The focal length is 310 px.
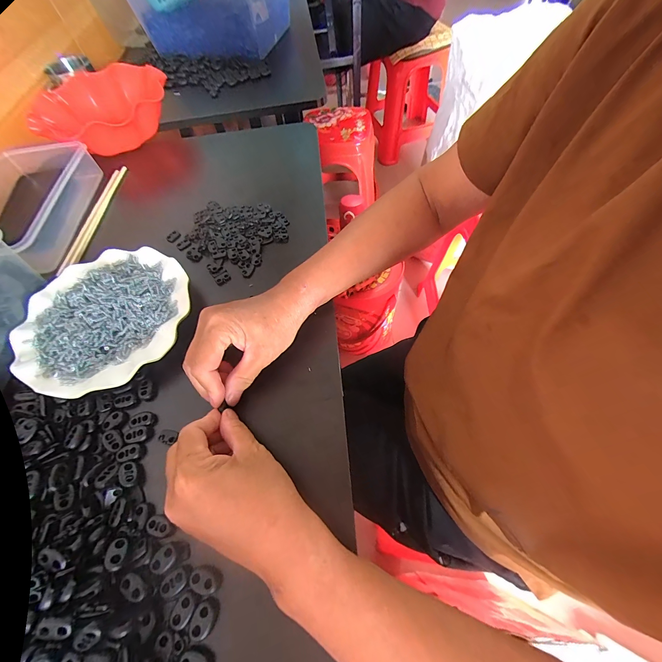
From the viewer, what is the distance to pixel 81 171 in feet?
1.724

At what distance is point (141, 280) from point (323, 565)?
337 millimetres

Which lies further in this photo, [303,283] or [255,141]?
[255,141]

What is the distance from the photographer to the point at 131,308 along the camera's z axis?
33.4cm

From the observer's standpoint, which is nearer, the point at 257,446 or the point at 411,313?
the point at 257,446

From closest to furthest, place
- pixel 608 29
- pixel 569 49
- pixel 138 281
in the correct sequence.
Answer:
pixel 608 29 < pixel 569 49 < pixel 138 281

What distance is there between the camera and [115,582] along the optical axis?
21.9 centimetres

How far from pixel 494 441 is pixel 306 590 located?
6.55 inches

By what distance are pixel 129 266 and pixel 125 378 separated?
0.153 m

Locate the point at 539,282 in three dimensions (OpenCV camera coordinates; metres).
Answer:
(0.142, -0.033, 0.207)

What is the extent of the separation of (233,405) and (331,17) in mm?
1563

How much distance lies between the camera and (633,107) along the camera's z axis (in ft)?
0.552

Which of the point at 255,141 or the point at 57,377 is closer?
the point at 57,377

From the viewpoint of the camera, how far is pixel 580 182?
19.4 centimetres

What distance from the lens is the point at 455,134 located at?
0.765 metres

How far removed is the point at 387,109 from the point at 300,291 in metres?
1.654

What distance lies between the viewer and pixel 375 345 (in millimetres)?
1110

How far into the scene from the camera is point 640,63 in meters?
0.165

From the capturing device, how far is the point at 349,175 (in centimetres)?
149.5

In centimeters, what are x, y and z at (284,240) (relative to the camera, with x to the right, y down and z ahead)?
(-6.1, -11.9, 40.1)

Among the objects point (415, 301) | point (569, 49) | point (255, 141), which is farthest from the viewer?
point (415, 301)

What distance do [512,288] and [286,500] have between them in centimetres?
22.2

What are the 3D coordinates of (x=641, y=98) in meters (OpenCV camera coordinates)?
(0.168, -0.126, 0.165)
